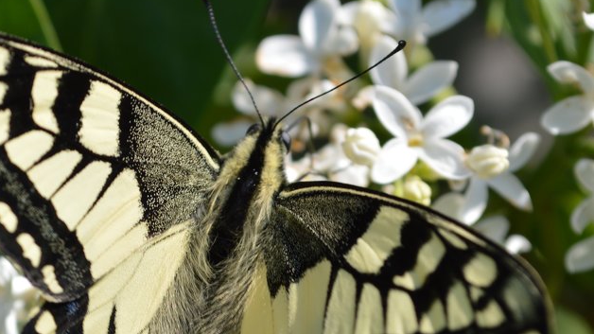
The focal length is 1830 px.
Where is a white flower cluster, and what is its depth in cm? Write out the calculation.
Position in the image: (386, 108)
Edges: (274, 35), (529, 208)
Span in the image = √((529 − 274)² + (208 − 35)²) = 308 px
True span ≈ 3.2 cm
Depth = focal length × true span ÷ span in the image = 1830 × 3.2 ÷ 308 = 19.0 cm
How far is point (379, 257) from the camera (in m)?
0.17
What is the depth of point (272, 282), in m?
0.19
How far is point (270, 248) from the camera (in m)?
0.19
